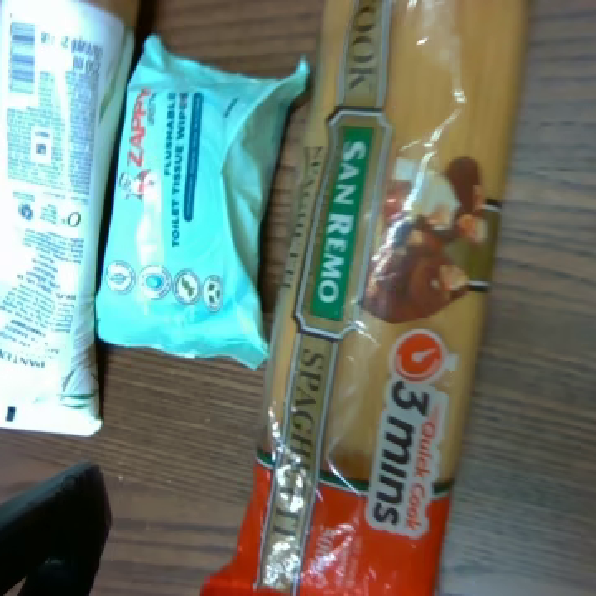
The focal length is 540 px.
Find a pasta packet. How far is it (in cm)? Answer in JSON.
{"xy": [381, 305], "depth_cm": 18.4}
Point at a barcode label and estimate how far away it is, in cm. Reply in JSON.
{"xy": [22, 32], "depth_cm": 20.5}
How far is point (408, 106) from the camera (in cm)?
17.9
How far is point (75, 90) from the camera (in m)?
0.208
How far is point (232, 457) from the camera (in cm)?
24.5
